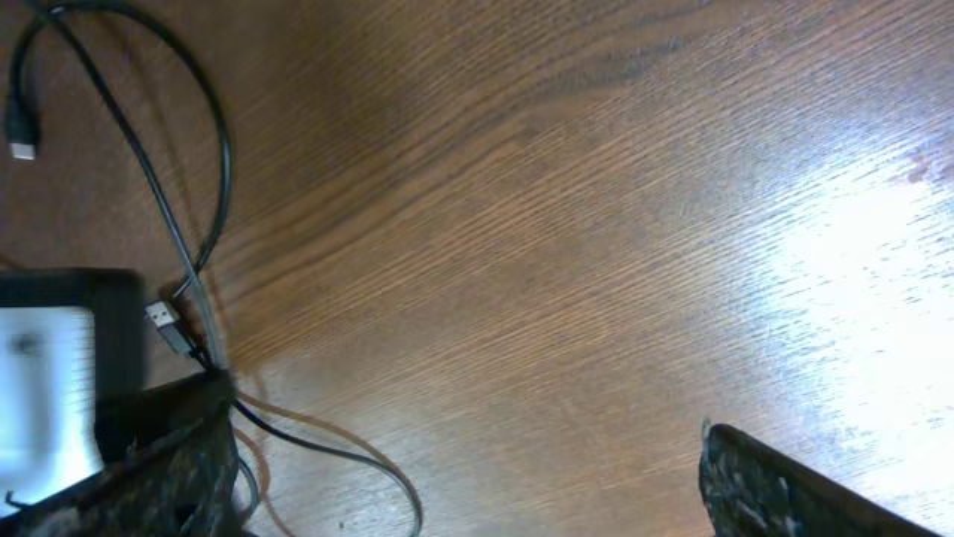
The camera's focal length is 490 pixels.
The separation between the fingertips and the small plug at pixel [27, 134] measures 25.4 cm.
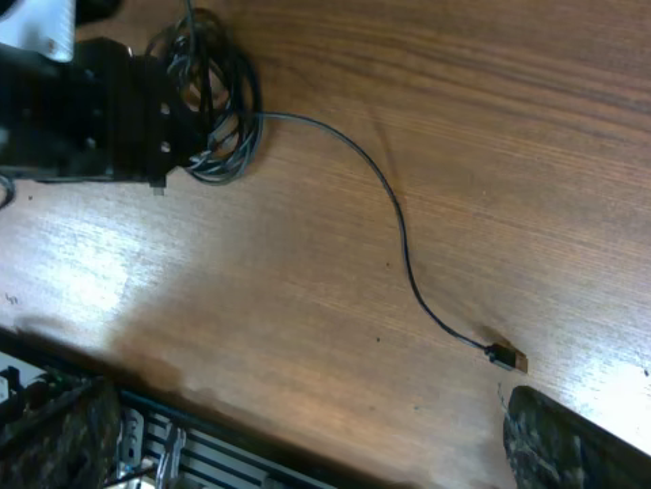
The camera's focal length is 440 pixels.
The separation between the fingertips and the small plug measures 26.9 cm.
